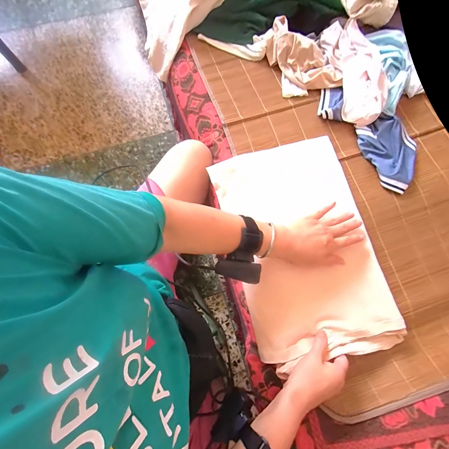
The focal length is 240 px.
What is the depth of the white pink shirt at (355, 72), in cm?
53.5
